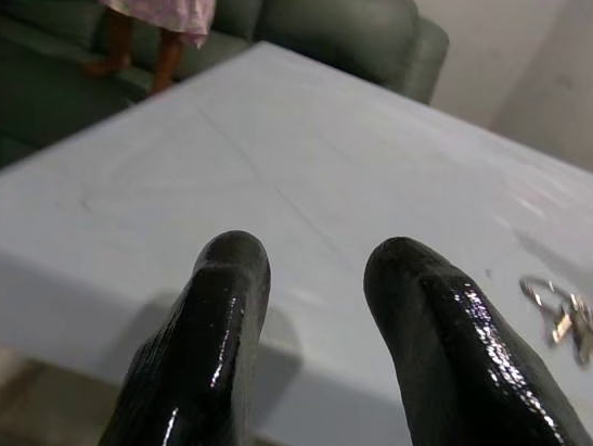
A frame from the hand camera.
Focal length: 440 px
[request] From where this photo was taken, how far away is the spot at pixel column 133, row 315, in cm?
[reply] Roughly 13.7 cm
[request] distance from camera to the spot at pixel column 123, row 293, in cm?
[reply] Roughly 13.7 cm
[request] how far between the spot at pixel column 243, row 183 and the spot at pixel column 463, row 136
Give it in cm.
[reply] Roughly 59.6 cm
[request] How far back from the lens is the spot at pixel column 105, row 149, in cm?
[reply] Roughly 21.3 cm
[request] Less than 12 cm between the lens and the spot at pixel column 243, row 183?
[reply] No
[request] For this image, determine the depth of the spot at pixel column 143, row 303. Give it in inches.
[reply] Roughly 5.4 in
